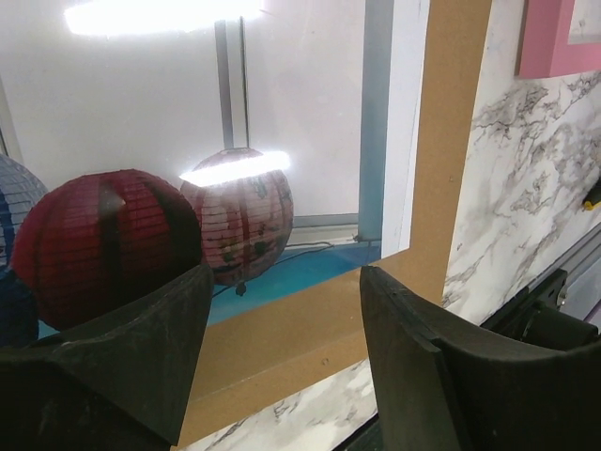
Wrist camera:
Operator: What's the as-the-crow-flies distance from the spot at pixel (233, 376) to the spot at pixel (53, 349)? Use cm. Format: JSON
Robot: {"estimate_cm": 12.4}
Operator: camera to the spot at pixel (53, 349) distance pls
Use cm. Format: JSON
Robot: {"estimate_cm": 6.7}
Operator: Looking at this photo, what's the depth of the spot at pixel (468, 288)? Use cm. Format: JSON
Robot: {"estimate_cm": 31.9}
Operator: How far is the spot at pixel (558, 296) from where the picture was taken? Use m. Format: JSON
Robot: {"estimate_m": 0.467}
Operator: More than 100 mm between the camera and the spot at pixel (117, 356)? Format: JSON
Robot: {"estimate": false}
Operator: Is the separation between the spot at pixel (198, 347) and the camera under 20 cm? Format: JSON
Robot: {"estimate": true}
